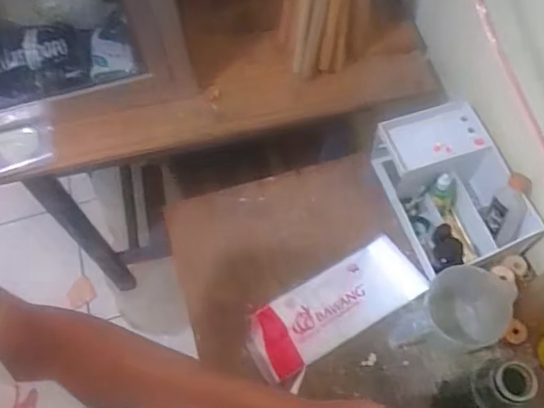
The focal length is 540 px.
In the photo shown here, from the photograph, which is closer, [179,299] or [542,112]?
[542,112]

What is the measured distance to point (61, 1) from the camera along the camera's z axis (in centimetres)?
76.1

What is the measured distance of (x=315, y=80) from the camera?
0.847 m

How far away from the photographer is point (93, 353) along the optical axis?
47.4 centimetres

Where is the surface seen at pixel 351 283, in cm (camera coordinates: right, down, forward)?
(11.2, 11.2, 75.9)

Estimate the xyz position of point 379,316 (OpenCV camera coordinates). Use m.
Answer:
(0.151, 0.158, 0.752)

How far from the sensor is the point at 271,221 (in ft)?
2.746

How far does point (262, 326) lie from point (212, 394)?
27.6 centimetres

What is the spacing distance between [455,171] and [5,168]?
64.7 centimetres

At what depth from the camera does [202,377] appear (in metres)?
0.492

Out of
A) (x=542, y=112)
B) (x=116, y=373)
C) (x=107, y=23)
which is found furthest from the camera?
(x=542, y=112)

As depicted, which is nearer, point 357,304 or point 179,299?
point 357,304

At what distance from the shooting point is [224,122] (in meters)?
0.821

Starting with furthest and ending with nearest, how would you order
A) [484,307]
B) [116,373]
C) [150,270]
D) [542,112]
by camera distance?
[150,270]
[542,112]
[484,307]
[116,373]

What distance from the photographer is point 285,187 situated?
2.758 feet

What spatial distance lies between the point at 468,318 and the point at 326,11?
471 millimetres

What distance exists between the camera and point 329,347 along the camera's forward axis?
739 mm

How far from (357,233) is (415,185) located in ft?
0.375

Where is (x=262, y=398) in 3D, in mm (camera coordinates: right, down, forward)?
(-8, 178, 494)

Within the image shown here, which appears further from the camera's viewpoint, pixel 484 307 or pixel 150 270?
pixel 150 270

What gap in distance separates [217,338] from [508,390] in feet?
1.248

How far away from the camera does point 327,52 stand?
0.814m

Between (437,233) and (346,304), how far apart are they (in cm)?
16.9
